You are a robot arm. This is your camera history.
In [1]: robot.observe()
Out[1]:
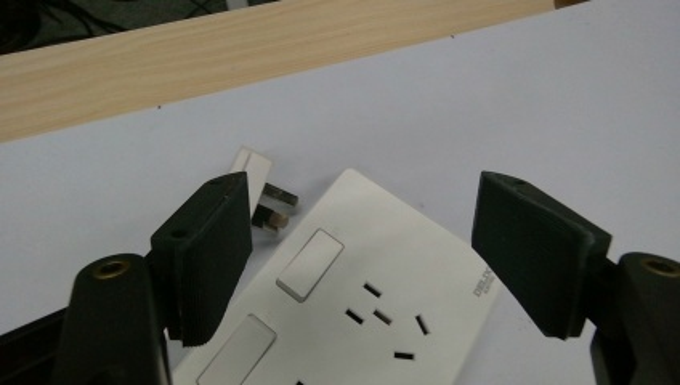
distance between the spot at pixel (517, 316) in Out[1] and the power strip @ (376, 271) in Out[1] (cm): 7
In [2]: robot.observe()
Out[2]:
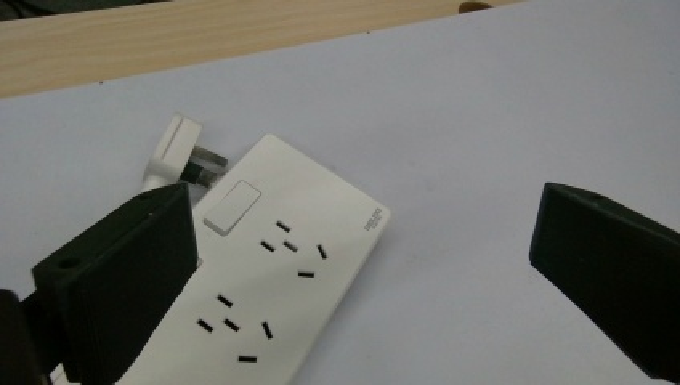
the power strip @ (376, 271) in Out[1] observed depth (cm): 14
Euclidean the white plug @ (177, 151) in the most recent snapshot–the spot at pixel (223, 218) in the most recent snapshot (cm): 4
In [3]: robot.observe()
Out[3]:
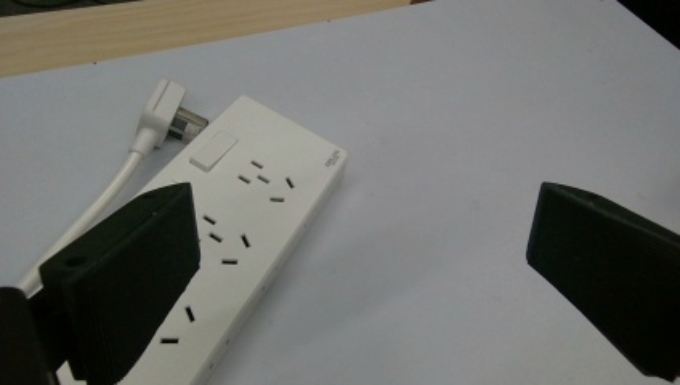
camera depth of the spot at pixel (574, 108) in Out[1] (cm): 22
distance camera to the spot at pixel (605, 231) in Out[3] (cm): 7
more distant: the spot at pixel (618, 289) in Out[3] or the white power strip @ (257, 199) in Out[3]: white power strip @ (257, 199) in Out[3]
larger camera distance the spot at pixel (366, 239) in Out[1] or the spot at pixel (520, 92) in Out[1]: spot at pixel (520, 92) in Out[1]
